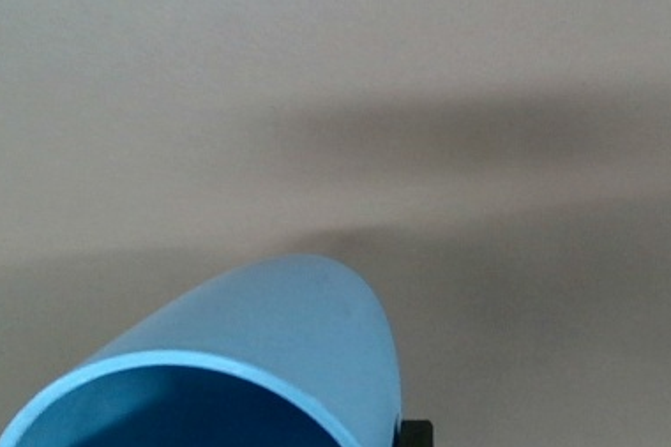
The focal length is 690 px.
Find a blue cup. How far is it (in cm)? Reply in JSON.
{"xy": [230, 405], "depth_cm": 21.8}
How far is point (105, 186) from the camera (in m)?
0.264
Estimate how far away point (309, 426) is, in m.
0.231
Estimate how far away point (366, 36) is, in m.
0.256
